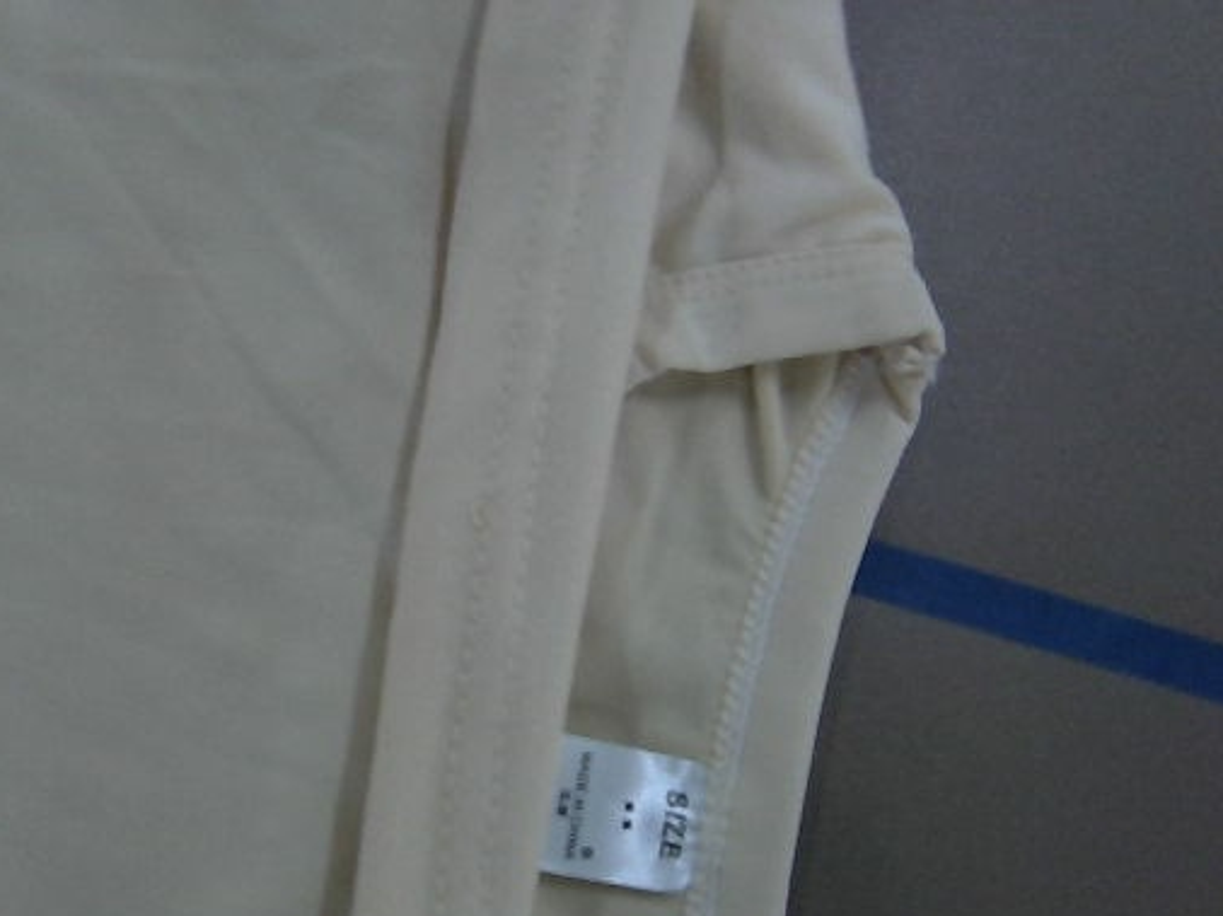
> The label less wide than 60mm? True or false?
true
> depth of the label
173mm
